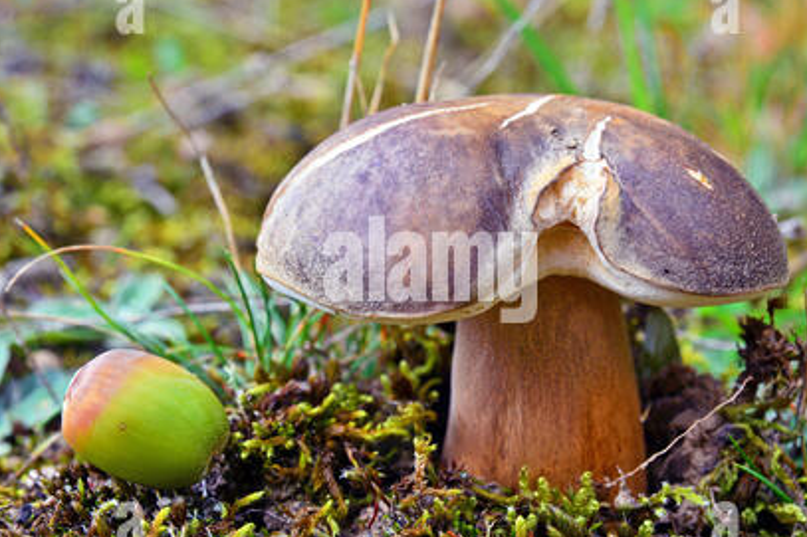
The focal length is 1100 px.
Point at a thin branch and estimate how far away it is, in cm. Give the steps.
Location: (207, 177)
Opposite edges: (149, 76), (240, 270)
Size in pixels = √((240 − 149)² + (270 − 76)²) = 214 px
Actual size ≈ 4.0 cm
Distance from the camera = focal length × actual size ÷ size in pixels = 1100 × 4.0 ÷ 214 = 20.6 cm
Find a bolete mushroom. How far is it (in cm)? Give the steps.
Location: (538, 234)
Opposite edges: (268, 214), (780, 286)
Size in pixels = √((780 − 268)² + (286 − 214)²) = 517 px
Actual size ≈ 7.5 cm
Distance from the camera = focal length × actual size ÷ size in pixels = 1100 × 7.5 ÷ 517 = 16.0 cm
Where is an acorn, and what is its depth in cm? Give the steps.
Location: (143, 419)
Opposite edges: (66, 393), (223, 446)
Size in pixels = √((223 − 66)² + (446 − 393)²) = 166 px
Actual size ≈ 2.4 cm
Distance from the camera = focal length × actual size ÷ size in pixels = 1100 × 2.4 ÷ 166 = 15.9 cm
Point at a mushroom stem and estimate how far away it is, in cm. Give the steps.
Location: (548, 391)
Opposite edges: (472, 472), (621, 310)
Size in pixels = √((621 − 472)² + (472 − 310)²) = 220 px
Actual size ≈ 3.6 cm
Distance from the camera = focal length × actual size ÷ size in pixels = 1100 × 3.6 ÷ 220 = 18.0 cm
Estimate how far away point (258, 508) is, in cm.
17.8
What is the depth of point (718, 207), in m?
0.158
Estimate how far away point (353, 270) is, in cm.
15.2
